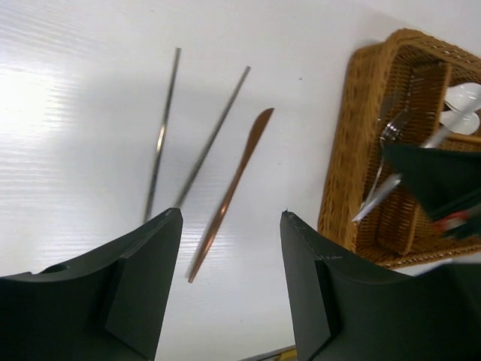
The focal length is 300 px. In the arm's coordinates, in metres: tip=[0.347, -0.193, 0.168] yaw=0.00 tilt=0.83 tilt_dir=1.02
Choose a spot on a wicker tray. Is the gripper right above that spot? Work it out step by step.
Wicker tray: pixel (415, 65)
Going straight down, the gripper lands at: (155, 171)
Error right in the picture ≈ 0.347 m
Error up in the picture ≈ 0.124 m
Picture right, in the arm's axes = (cos(yaw), sin(yaw)) = (cos(0.00), sin(0.00)) = (1.000, 0.000)
Picture up, in the arm's axes = (-sin(yaw), cos(yaw)) = (0.000, 1.000)
Move = error right × picture right + error up × picture up = 0.347 × (1.000, 0.000) + 0.124 × (0.000, 1.000) = (0.347, 0.124) m
New position = tip + move = (0.347, -0.193) + (0.347, 0.124) = (0.694, -0.069) m
Length of the move = √(0.347² + 0.124²) = 0.368 m
Lined up (within 0.02 m)? 0.368 ≥ 0.02, so no
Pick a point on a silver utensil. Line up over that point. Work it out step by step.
Silver utensil: pixel (147, 212)
Going straight down, the gripper lands at: (155, 171)
Error right in the picture ≈ -0.009 m
Error up in the picture ≈ -0.039 m
Picture right, in the arm's axes = (cos(yaw), sin(yaw)) = (cos(0.00), sin(0.00)) = (1.000, 0.000)
Picture up, in the arm's axes = (-sin(yaw), cos(yaw)) = (0.000, 1.000)
Move = error right × picture right + error up × picture up = -0.009 × (1.000, 0.000) + (-0.039) × (0.000, 1.000) = (-0.009, -0.039) m
New position = tip + move = (0.347, -0.193) + (-0.009, -0.039) = (0.338, -0.232) m
Length of the move = √((-0.009)² + (-0.039)²) = 0.040 m
Already lined up (within 0.02 m)? 0.040 ≥ 0.02, so no
